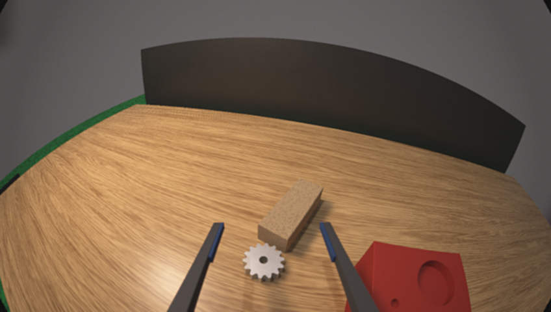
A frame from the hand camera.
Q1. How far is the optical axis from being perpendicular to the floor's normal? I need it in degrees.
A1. 32 deg

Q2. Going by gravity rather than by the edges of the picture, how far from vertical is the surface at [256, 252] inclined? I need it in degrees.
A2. 90 deg

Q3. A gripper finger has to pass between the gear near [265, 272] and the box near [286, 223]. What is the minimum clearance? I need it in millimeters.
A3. 4 millimeters

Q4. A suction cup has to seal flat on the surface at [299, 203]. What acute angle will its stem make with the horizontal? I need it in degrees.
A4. 90 deg

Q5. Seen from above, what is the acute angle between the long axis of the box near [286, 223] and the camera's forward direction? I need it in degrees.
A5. 30 deg

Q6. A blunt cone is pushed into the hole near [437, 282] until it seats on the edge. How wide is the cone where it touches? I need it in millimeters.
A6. 51 millimeters

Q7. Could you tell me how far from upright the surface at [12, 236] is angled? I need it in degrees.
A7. 90 deg

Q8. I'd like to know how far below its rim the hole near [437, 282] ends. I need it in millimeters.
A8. 11 millimeters

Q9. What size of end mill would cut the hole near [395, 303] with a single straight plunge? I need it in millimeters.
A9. 9 millimeters

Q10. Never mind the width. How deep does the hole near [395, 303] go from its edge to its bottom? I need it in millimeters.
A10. 6 millimeters

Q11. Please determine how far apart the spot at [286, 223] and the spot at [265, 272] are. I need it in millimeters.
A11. 61 millimeters

